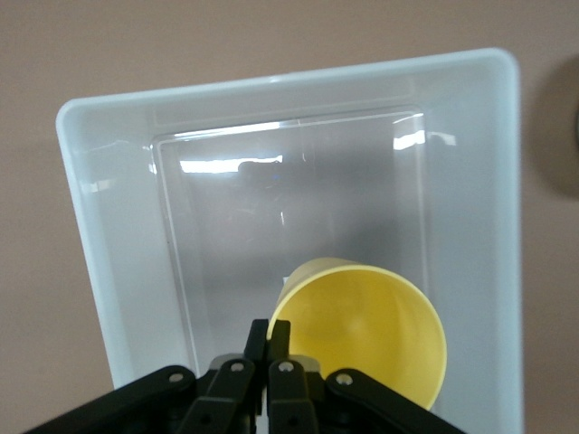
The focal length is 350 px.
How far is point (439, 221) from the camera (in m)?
0.288
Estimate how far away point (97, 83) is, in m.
0.276
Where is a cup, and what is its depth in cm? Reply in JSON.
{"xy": [358, 316], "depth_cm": 23.3}
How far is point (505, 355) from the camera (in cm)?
21.5
